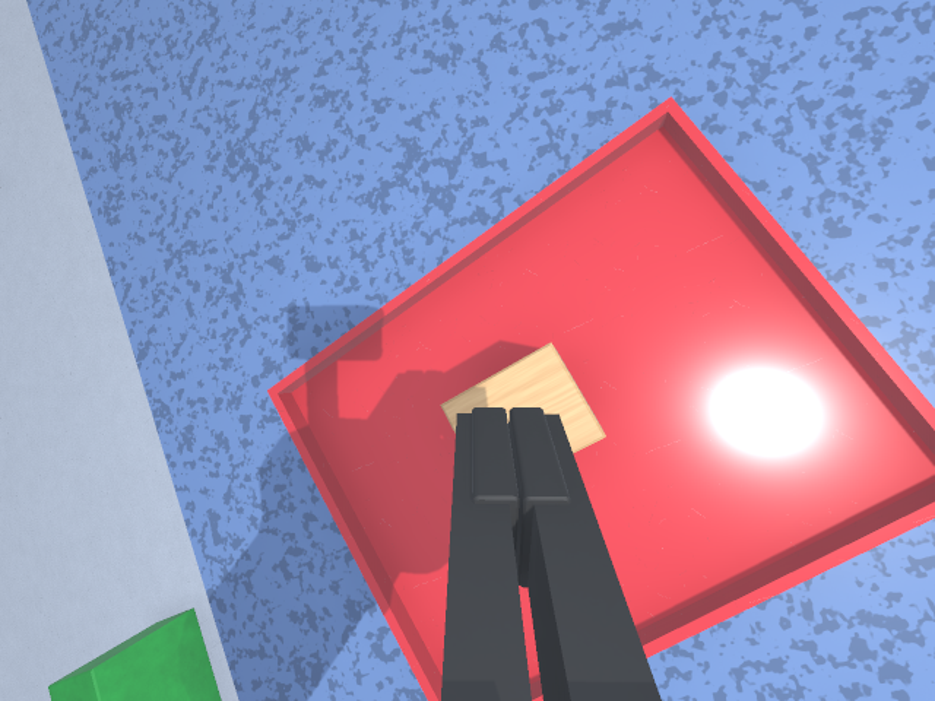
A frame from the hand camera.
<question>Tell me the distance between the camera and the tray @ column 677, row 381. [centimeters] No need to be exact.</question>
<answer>22 centimeters</answer>
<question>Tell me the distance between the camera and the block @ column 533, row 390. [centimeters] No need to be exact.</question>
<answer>17 centimeters</answer>
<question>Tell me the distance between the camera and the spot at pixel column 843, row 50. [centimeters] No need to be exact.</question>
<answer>21 centimeters</answer>
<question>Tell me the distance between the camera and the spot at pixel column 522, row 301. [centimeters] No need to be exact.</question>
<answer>24 centimeters</answer>
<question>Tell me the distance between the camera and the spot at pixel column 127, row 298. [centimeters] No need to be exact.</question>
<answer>32 centimeters</answer>
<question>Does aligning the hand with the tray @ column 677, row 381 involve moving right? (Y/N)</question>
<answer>Y</answer>
